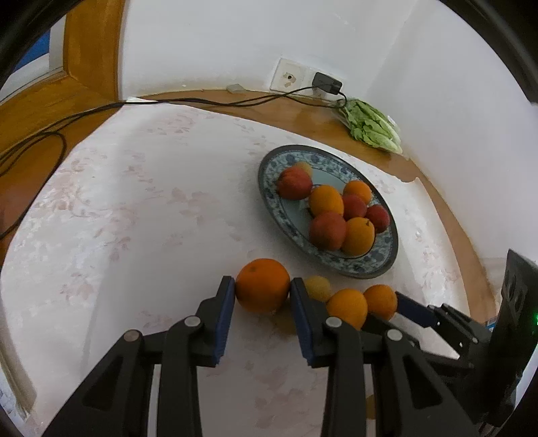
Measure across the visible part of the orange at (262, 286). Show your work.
Physical size ≈ 3.3 cm
Edges: (262, 258), (262, 312)
Apparent size = 312 - 258 = 54 px
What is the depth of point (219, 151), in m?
0.219
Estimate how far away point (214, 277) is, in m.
0.138
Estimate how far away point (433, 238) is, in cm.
27.2
